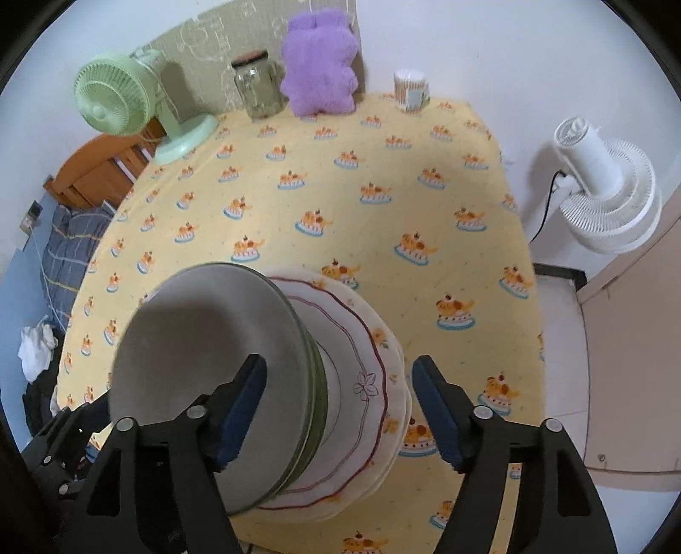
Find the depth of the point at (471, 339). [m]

I'd estimate 0.213 m.

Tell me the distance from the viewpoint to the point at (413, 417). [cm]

Around 19.4 cm.

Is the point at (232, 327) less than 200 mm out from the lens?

Yes.

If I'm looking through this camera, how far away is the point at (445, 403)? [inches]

The depth is 3.1 in.

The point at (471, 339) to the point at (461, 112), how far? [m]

I'd say 0.423 m.

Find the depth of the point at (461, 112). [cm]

The point at (461, 112) sits about 36.7 cm away.

